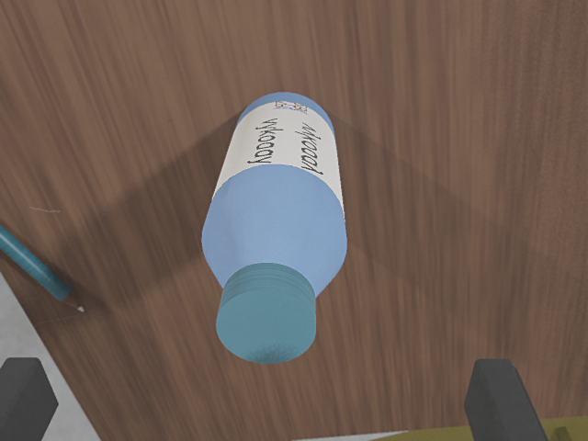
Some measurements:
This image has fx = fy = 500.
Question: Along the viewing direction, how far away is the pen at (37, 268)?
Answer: The camera is 31.1 cm from the pen at (37, 268).

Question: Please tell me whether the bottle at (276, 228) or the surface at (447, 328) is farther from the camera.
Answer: I think the surface at (447, 328).

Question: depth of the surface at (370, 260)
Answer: It's about 31.3 cm away.

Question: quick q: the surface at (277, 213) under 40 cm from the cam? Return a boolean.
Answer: true

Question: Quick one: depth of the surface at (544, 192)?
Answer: 28.5 cm, roughly.

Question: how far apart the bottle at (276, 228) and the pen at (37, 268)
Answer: Best guess: 21.4 cm.

